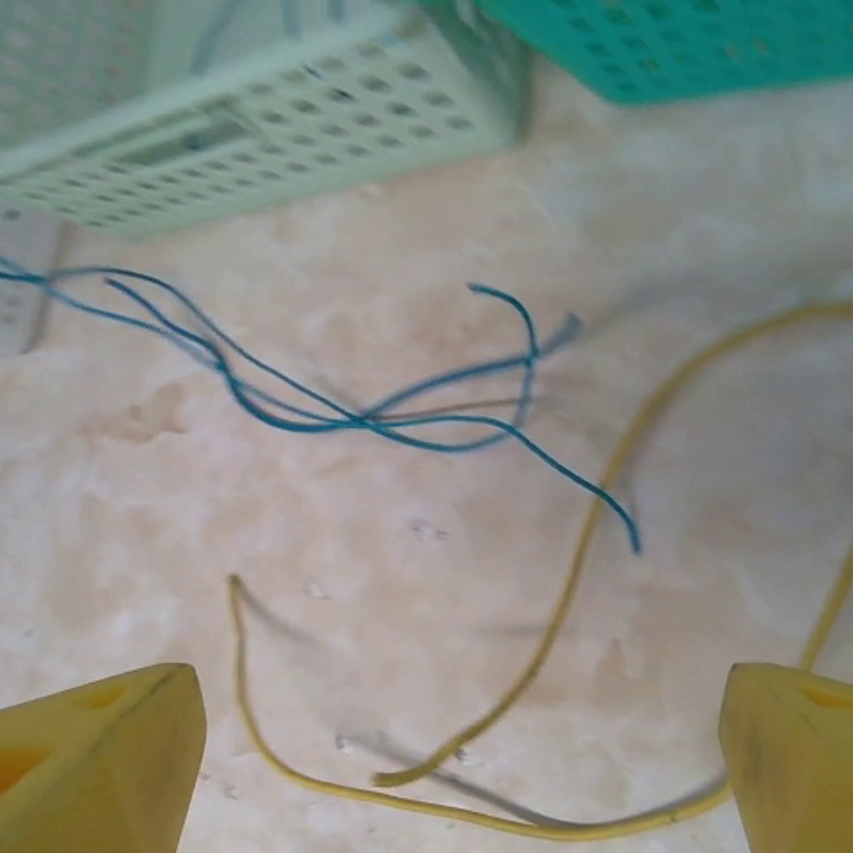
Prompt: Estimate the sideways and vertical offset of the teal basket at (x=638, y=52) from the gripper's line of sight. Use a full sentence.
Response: The move is 50 mm to the right and 84 mm up.

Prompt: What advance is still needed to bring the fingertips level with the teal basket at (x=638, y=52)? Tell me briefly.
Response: Something like 153 mm.

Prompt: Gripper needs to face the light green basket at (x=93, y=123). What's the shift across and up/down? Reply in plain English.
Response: 131 mm to the left and 65 mm up to line up with the light green basket at (x=93, y=123).

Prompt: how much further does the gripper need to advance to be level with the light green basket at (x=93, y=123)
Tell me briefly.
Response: I'd say 203 mm.

